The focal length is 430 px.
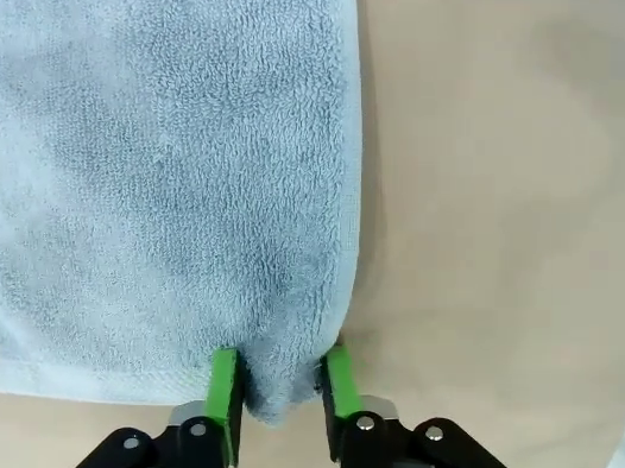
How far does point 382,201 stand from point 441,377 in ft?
0.244

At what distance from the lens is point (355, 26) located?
4.80 inches

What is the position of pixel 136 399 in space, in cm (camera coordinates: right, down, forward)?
(-7.2, 6.7, 15.7)

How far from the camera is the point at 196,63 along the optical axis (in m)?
0.124

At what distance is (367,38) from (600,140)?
94mm

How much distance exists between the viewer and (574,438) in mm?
174

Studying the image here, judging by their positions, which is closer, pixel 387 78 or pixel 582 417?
pixel 387 78

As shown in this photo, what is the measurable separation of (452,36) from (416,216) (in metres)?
0.060

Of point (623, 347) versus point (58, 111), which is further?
point (623, 347)

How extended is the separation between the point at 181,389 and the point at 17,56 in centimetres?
14.1

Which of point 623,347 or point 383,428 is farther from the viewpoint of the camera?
point 623,347

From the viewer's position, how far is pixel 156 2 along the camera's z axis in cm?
11.7

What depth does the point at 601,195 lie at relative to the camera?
0.139 m

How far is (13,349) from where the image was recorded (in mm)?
150

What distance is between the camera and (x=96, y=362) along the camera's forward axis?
0.151 meters

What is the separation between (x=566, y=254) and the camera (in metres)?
0.145

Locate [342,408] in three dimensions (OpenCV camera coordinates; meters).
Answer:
(0.009, 0.048, 0.113)

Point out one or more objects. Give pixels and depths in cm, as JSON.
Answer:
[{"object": "towel", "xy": [132, 168], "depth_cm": 13.1}]
